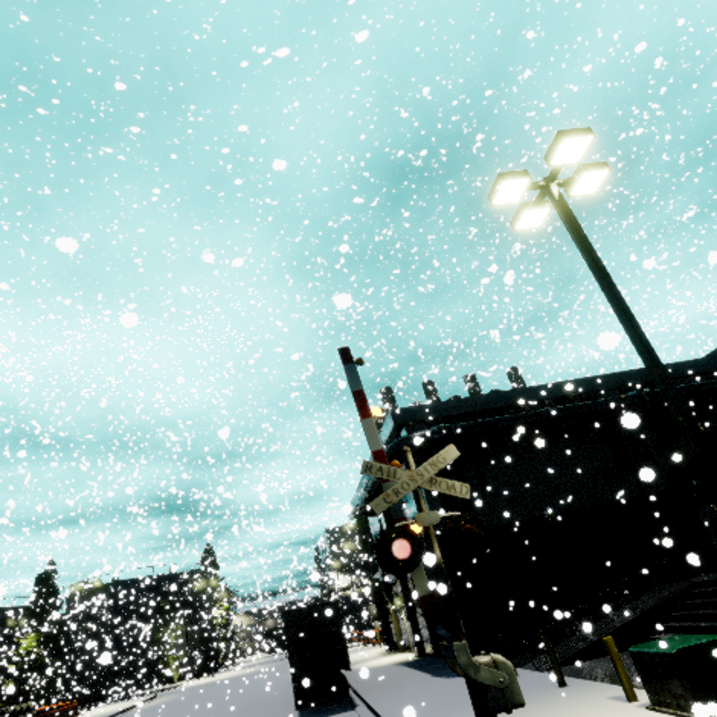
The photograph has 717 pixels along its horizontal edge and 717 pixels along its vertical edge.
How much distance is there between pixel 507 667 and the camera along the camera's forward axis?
24.5 feet

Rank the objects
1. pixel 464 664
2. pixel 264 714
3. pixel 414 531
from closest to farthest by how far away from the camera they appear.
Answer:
pixel 464 664
pixel 414 531
pixel 264 714

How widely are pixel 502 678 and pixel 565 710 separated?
517 cm

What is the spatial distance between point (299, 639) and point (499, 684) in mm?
13198

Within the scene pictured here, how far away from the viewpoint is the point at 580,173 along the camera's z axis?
34.8 feet

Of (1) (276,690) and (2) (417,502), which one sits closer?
(2) (417,502)

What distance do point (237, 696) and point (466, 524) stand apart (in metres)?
29.7

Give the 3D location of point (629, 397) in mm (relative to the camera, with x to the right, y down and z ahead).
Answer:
(12441, 1918, 23823)

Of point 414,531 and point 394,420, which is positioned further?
point 394,420

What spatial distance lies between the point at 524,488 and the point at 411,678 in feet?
30.7

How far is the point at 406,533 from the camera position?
8.06m

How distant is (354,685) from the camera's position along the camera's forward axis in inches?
833

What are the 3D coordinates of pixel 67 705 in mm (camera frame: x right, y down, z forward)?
(-21856, 26150, 34334)

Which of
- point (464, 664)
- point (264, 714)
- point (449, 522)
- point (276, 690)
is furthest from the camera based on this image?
point (276, 690)

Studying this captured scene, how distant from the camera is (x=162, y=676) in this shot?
178 feet

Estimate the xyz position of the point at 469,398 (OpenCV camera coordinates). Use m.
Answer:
(5.09, 2.01, 23.50)

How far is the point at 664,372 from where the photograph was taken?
8568mm

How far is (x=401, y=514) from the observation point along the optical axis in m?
8.63

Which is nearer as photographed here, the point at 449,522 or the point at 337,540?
the point at 449,522

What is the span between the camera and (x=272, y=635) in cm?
6283

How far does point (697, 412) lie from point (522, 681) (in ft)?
55.2

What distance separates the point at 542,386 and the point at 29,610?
7028 cm

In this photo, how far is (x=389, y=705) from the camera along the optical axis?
50.2 ft
